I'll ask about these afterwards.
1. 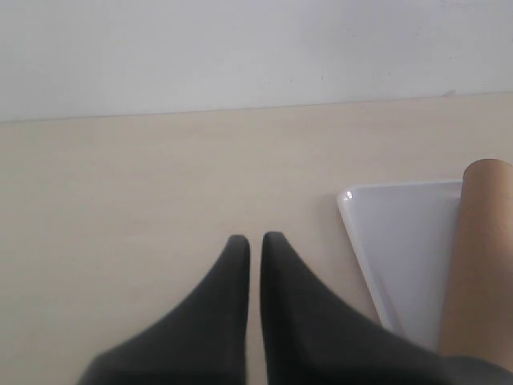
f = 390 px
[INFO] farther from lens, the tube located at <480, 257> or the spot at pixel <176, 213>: The spot at pixel <176, 213>
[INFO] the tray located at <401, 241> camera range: 38.0 centimeters
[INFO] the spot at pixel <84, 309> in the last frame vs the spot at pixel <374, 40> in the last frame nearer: The spot at pixel <84, 309> in the last frame
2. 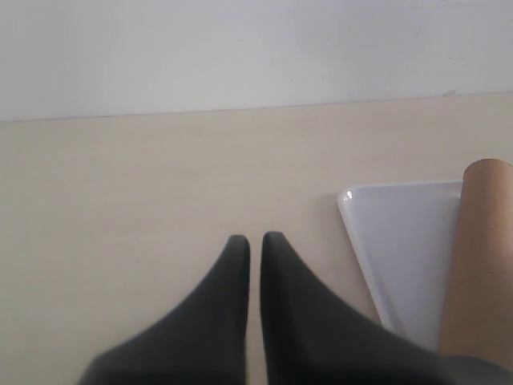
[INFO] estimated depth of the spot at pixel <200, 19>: 58.7 centimeters
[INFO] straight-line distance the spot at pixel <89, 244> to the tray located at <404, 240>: 31.2 centimeters
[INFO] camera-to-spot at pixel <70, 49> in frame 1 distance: 60.0 centimeters
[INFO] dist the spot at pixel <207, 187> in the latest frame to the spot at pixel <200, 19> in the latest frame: 26.9 centimeters
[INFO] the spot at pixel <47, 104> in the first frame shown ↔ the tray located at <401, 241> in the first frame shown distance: 57.3 centimeters
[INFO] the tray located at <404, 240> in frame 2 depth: 38.2 centimeters
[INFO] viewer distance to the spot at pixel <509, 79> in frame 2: 66.8 centimeters
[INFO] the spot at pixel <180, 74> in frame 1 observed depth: 63.0 centimeters
